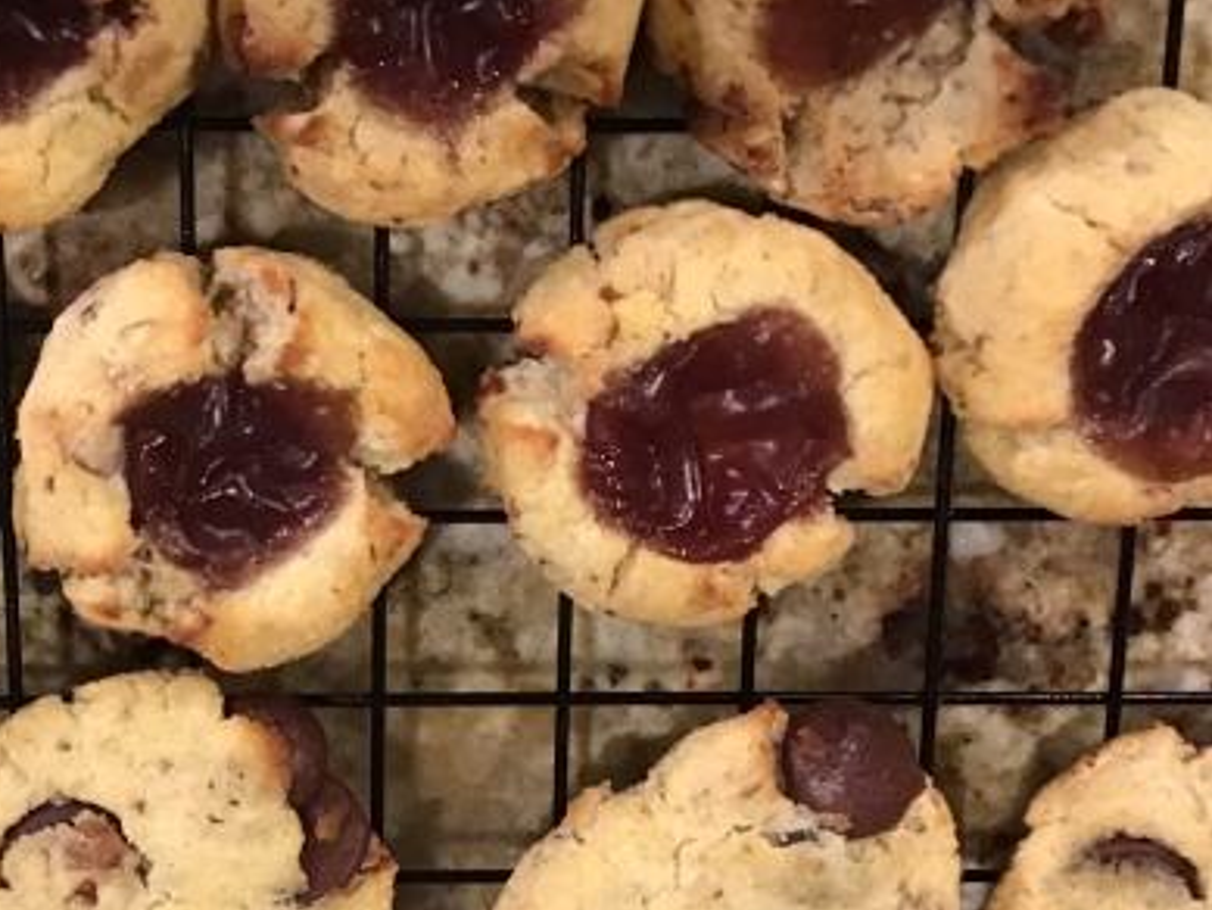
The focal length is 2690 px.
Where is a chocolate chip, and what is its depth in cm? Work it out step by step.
Pixel: (849, 765)
Opposite edges: (786, 718), (908, 808)
Size in pixels = √((908 - 786)² + (808 - 718)²) = 152 px
Actual size ≈ 1.6 cm
Depth = focal length · actual size / size in pixels = 2690 · 1.6 / 152 = 28.3 cm
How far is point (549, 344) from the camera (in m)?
0.269
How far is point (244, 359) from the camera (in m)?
0.267
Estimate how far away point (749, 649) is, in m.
0.292
